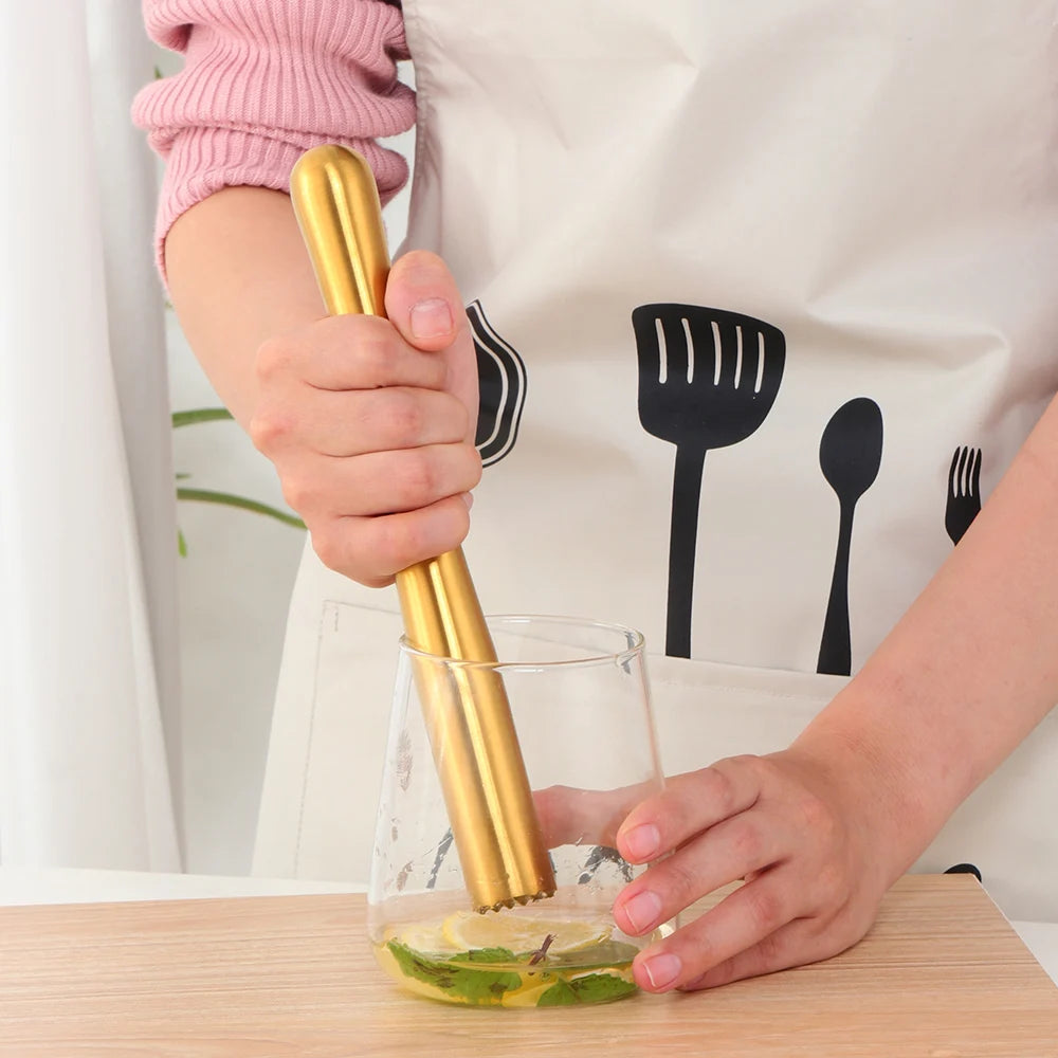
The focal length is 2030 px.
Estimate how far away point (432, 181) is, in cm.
94.1
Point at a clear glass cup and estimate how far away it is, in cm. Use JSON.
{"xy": [571, 813], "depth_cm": 60.3}
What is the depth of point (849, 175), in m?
0.846
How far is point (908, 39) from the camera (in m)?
0.830
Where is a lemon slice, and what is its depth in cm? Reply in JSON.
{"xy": [522, 932], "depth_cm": 60.4}
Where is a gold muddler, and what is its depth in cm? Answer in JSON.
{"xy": [433, 584], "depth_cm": 64.7}
